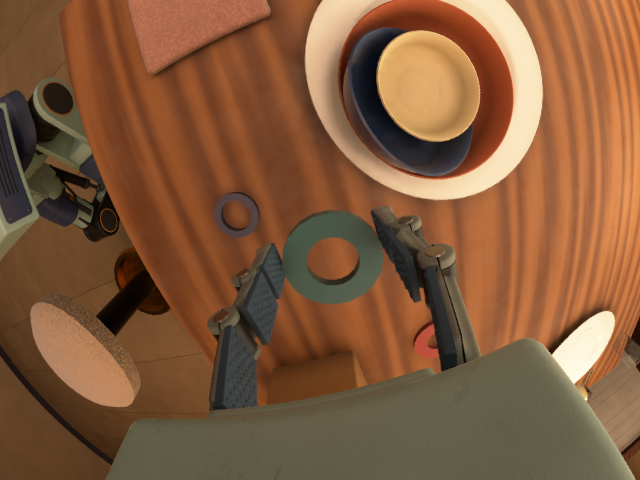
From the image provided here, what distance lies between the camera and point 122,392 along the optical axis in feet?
1.849

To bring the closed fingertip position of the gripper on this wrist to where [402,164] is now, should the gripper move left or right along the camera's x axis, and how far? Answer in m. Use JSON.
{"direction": "right", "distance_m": 0.055}

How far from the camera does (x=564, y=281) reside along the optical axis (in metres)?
0.352

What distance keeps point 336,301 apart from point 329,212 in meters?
0.066

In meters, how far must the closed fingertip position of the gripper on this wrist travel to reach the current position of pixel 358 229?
0.026

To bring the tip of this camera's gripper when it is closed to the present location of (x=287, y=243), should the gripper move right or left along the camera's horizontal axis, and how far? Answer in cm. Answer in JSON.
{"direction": "left", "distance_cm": 2.6}

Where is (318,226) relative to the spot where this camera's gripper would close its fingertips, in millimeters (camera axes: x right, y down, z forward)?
(-6, -18, 6)

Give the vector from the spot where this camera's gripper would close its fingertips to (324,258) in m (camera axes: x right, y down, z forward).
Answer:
(0.000, 0.013, 0.161)

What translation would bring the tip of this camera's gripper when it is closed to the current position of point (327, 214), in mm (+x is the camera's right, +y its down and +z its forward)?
(0, -25, 3)

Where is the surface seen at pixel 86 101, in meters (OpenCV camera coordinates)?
(-0.303, -0.180, 0.246)

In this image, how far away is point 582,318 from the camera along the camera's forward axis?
392 millimetres

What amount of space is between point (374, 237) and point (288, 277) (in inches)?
2.50

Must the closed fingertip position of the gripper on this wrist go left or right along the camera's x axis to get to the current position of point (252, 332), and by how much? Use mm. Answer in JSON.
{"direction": "left", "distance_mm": 39}

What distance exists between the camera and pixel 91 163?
0.446 meters

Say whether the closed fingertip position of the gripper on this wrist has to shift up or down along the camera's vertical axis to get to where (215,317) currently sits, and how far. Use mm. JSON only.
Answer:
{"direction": "down", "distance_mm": 26}

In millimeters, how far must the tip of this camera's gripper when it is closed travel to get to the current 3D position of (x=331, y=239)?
152

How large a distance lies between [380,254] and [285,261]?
63mm

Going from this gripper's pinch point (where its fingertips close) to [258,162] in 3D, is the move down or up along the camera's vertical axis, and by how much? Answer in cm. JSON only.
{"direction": "up", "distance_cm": 9.1}

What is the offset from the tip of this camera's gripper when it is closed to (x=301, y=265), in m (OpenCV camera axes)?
(-0.017, 0.008, 0.016)

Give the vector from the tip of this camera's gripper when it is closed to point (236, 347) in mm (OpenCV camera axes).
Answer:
(-38, 34, -67)
